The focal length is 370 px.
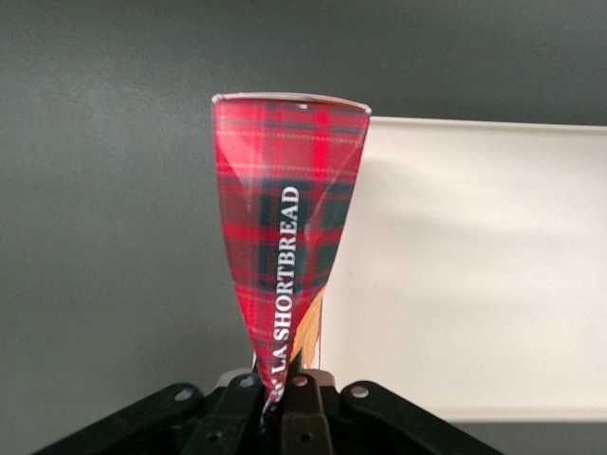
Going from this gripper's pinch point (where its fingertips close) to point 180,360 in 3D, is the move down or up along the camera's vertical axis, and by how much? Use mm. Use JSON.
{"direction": "down", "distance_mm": 62}

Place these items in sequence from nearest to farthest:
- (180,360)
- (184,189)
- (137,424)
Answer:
(137,424), (184,189), (180,360)

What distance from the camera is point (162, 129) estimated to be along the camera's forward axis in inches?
11.28

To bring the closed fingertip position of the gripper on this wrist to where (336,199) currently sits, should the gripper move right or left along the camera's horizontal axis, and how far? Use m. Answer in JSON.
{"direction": "right", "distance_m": 0.020}

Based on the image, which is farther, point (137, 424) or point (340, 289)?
point (340, 289)

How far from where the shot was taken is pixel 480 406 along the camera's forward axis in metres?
0.340

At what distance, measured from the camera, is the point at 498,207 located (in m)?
0.303

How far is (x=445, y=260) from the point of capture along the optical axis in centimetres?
31.1

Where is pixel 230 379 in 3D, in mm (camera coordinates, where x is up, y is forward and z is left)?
(-48, 119, 24)

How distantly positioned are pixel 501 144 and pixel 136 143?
11.42 inches

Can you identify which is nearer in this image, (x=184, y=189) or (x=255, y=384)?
(x=255, y=384)

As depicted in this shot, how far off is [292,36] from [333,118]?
220mm

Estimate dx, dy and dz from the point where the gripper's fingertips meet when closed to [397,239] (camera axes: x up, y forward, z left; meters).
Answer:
(0.047, 0.143, -0.088)

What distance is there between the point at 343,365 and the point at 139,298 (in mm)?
188

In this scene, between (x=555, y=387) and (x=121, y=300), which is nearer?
(x=121, y=300)

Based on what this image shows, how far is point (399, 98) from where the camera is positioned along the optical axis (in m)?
0.287

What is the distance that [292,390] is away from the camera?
0.111m

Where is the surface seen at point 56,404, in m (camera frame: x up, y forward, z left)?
(-0.155, 0.331, 0.226)

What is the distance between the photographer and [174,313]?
0.318 m

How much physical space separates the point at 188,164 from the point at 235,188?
21.6 cm

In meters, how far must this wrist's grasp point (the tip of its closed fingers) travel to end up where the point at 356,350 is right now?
0.181

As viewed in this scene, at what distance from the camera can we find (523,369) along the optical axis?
33.4 cm

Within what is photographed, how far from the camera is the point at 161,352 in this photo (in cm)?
32.5

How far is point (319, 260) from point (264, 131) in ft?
0.119

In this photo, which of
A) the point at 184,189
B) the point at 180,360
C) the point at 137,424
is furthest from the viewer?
the point at 180,360

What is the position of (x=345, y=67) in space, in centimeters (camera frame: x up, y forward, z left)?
(12.6, 28.1, -3.0)

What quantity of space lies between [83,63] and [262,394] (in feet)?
0.938
